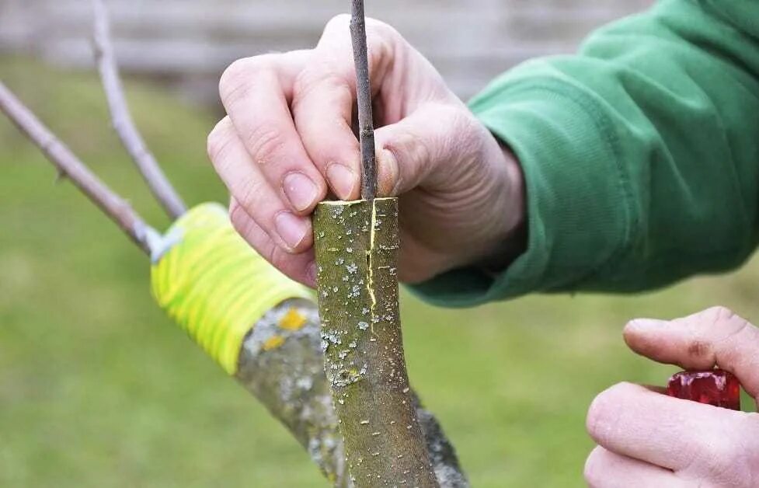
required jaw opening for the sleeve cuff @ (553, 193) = 9.9 cm.
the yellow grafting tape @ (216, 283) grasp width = 4.5 cm.
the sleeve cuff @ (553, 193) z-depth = 69.0 cm.
